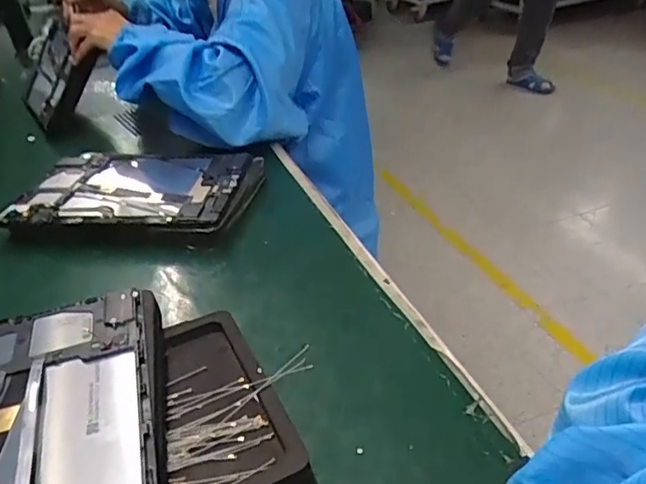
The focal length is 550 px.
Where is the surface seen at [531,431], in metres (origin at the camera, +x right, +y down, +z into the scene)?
(0.441, 0.401, 1.185)

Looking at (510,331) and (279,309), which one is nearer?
(279,309)

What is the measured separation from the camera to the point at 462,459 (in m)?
0.332

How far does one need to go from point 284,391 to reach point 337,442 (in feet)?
0.155

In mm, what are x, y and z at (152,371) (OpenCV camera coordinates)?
(-109, 83, 353)

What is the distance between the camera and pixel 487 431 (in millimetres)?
343

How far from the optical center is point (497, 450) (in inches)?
13.07

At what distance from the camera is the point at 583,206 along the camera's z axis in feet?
8.347

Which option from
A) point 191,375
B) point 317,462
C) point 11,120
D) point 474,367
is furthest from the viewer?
point 474,367

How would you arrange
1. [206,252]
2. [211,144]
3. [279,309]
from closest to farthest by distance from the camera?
[279,309], [206,252], [211,144]

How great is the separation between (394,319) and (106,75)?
2.378 ft

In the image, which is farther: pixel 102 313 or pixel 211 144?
pixel 211 144

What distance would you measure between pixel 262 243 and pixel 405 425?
10.01 inches

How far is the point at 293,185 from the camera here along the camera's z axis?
649mm

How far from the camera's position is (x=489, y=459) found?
32.9 cm

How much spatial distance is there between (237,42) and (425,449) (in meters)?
0.521

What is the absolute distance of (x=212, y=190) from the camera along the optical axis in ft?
1.904

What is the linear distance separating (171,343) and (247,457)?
0.116 meters

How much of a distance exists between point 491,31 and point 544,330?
1.597 meters

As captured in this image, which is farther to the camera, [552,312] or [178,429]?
[552,312]

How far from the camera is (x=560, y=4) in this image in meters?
1.864

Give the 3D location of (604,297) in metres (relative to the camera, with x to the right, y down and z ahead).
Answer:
(0.762, 0.150, 1.519)

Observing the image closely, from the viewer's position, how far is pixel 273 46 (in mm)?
728
